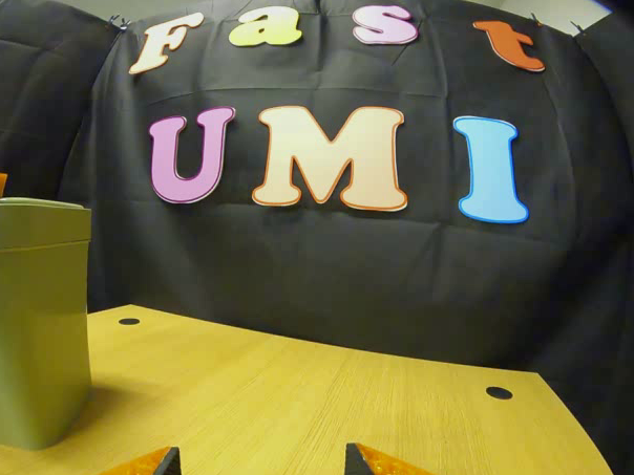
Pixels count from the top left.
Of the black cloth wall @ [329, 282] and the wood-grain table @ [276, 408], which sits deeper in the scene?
The black cloth wall.
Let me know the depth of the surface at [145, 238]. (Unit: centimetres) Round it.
90 cm.
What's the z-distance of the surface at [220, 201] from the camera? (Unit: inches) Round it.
33 in.
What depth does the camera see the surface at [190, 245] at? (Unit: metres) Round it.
0.85 m.
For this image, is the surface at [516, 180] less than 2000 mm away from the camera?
Yes.
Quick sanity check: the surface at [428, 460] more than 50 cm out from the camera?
No.
